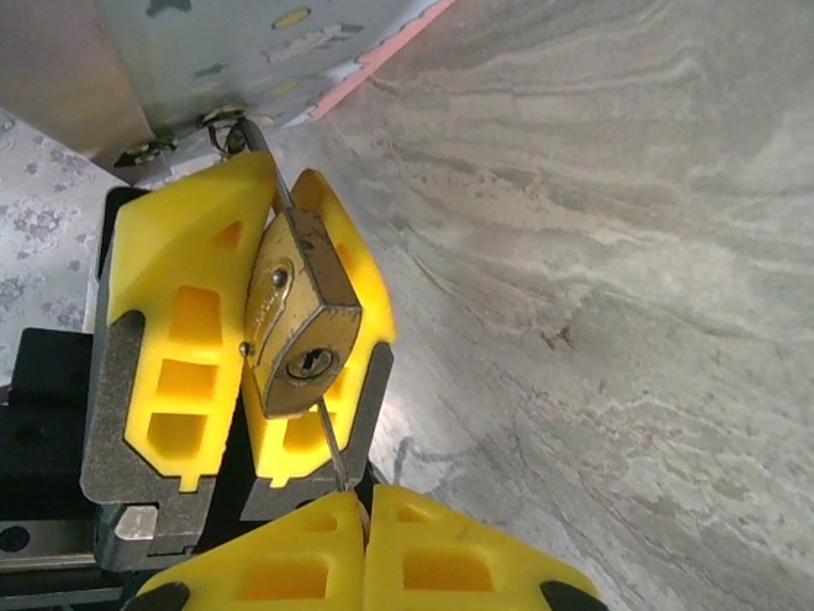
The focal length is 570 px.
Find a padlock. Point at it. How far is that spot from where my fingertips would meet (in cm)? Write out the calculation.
Where the fingertips would meet: pixel (364, 521), depth ≈ 9.3 cm
Padlock: pixel (301, 320), depth ≈ 9.1 cm
Forward = object depth − fingertip depth = 9.1 − 9.3 = -0.2 cm
Right of the fingertips ≈ -1.0 cm
Down from the fingertips ≈ -3.3 cm
Straight-line distance = √(forward² + right² + down²) = √((-0.2)² + (-1.0)² + (-3.3)²) = 3.5 cm
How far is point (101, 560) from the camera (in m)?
0.120
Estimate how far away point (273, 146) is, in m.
0.337
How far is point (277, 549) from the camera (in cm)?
7.2
